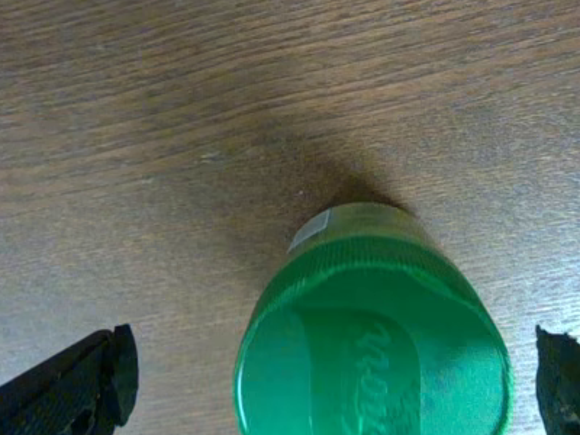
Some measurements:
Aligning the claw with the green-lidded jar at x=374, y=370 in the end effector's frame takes 0.5 inches right and 0.4 inches down.
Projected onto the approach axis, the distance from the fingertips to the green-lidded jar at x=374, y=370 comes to 0.3 inches.
